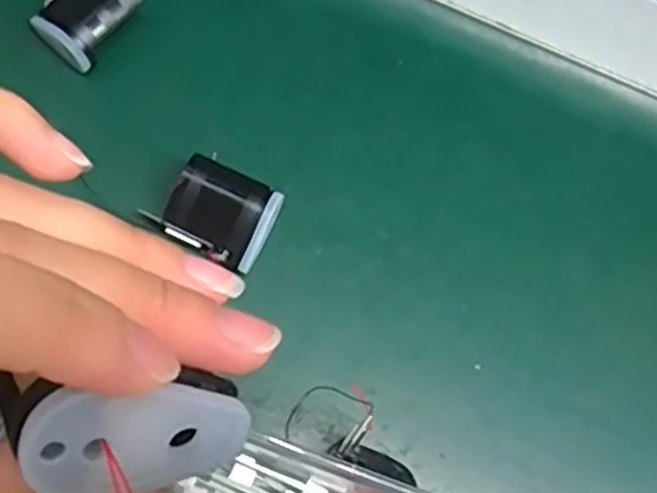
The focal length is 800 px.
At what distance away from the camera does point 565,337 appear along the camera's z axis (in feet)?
1.090

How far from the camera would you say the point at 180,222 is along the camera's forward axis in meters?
0.320

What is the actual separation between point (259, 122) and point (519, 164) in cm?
11.6

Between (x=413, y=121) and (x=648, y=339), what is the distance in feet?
0.446

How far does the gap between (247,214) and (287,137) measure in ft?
0.169

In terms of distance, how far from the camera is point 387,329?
32.8 cm

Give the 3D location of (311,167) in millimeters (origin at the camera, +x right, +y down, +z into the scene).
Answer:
(-7, -34, 348)

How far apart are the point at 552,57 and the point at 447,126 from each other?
0.205 ft

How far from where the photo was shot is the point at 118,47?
1.174ft

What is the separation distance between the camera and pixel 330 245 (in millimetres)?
338

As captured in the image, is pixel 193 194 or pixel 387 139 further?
pixel 387 139

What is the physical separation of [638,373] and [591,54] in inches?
5.78

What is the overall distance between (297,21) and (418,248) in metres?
0.120

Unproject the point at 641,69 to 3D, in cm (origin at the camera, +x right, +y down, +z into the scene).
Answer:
(14.3, -8.1, 37.2)

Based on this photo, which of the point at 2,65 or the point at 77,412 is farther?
the point at 2,65

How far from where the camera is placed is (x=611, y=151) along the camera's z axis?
358 mm

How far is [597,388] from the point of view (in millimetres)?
327

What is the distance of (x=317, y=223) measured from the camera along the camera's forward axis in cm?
34.1

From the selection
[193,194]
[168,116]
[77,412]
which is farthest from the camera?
[168,116]

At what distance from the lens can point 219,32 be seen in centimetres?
36.2

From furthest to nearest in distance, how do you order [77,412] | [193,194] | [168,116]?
1. [168,116]
2. [193,194]
3. [77,412]

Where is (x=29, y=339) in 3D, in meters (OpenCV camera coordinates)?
(-0.038, 0.012, 0.099)

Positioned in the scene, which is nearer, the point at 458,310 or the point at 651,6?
the point at 458,310
